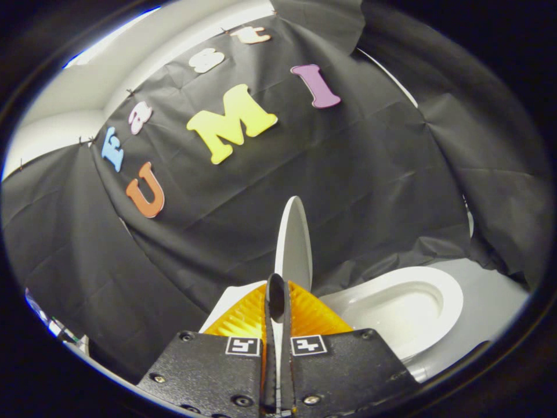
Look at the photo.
camera-nearest of pixel (340, 85) and pixel (347, 255) ... pixel (340, 85)
camera-nearest of pixel (185, 324) and pixel (247, 84) ... pixel (247, 84)
depth to pixel (145, 222) (cm) ... 106
pixel (180, 197) z-depth (cm) ... 100
camera-to-pixel (151, 173) distance (cm) ... 96
line length pixel (180, 197) to pixel (247, 84) (cm) ... 83
